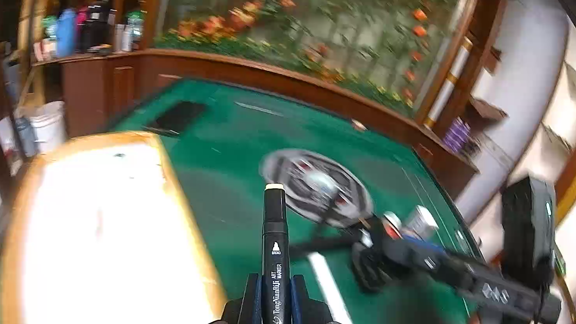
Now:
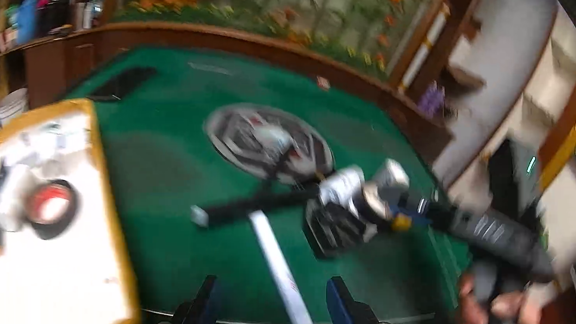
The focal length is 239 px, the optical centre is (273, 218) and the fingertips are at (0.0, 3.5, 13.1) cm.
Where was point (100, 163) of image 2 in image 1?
[179, 200]
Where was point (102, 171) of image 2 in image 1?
[183, 207]
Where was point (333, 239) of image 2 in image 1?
[375, 277]
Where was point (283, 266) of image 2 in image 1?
[337, 299]
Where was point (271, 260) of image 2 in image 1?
[326, 293]
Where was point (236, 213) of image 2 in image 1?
[296, 253]
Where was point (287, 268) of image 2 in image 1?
[341, 301]
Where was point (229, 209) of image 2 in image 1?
[291, 250]
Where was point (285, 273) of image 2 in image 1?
[339, 304]
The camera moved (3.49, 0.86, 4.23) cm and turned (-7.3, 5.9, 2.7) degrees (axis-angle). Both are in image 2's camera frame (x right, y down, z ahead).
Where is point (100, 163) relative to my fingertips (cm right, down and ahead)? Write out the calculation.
Match in image 1: (179, 200)
Lens distortion: too large to triangulate
Depth by eye ≈ 15.7 cm
Right of the camera ≈ -14.3 cm
Down from the camera ≈ -4.5 cm
From the fingertips = (right, down, depth) − fingertips = (-14.3, -4.5, 15.7) − (0.0, 3.5, 13.1) = (-14.3, -8.0, 2.6) cm
Is that point where the fingertips would close? no
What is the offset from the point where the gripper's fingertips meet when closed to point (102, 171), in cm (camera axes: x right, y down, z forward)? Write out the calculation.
Match in image 1: (183, 207)
Lens distortion: too large to triangulate
Depth by eye ≈ 15.3 cm
Right of the camera ≈ -13.6 cm
Down from the camera ≈ -3.8 cm
From the fingertips = (right, down, depth) − fingertips = (-13.6, -3.8, 15.3) − (0.0, 3.5, 13.1) = (-13.6, -7.3, 2.2) cm
Is that point where the fingertips would close? no
